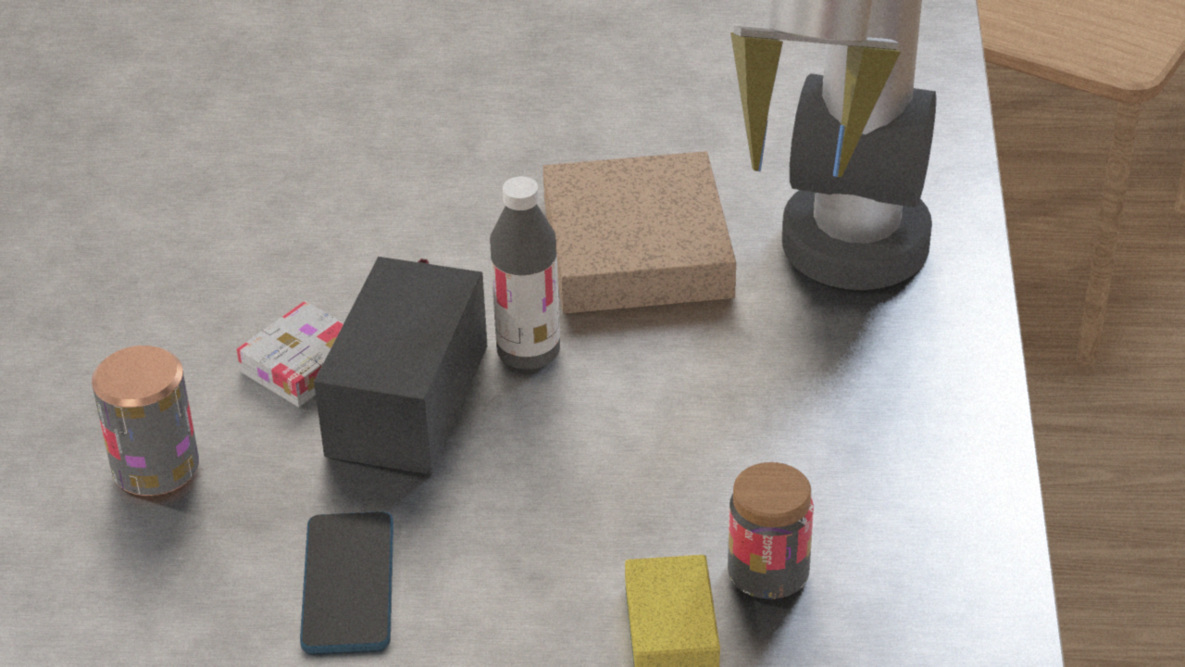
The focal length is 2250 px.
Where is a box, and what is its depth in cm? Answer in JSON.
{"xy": [291, 352], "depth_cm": 198.0}
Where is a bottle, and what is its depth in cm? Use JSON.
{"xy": [525, 279], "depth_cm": 193.3}
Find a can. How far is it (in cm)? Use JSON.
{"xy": [145, 420], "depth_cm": 183.0}
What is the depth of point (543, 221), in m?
1.922
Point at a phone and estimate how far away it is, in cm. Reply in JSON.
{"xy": [347, 583], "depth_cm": 180.0}
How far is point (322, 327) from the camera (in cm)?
200.5
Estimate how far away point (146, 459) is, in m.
1.858
